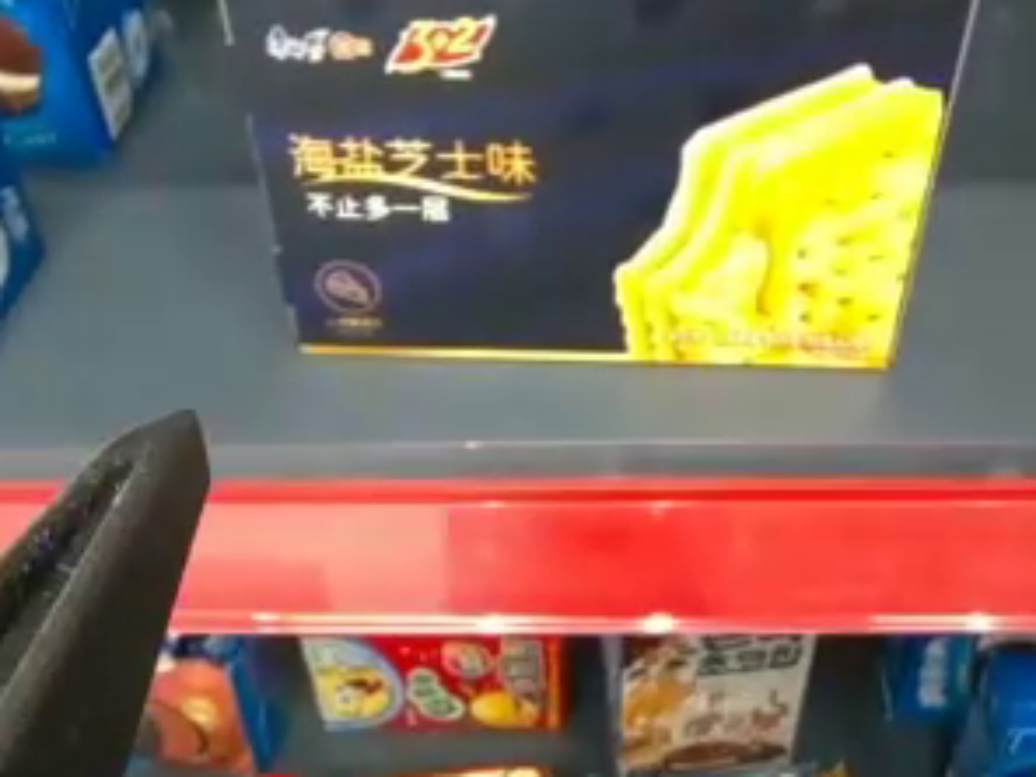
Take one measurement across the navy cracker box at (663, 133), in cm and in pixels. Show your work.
Real size ≈ 16.3 cm
Endpoints: (249, 120), (941, 142)
Apparent size = sqrt((941 - 249)^2 + (142 - 120)^2) = 692 px
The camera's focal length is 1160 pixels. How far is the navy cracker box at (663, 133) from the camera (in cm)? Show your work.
Depth = focal length * real size / apparent size = 1160 * 16.3 / 692 = 27.3 cm
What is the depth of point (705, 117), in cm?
26.5
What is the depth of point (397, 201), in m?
0.290
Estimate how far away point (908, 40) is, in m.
0.247
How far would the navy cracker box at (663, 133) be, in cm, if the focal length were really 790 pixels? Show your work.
Depth = focal length * real size / apparent size = 790 * 16.3 / 692 = 18.6 cm
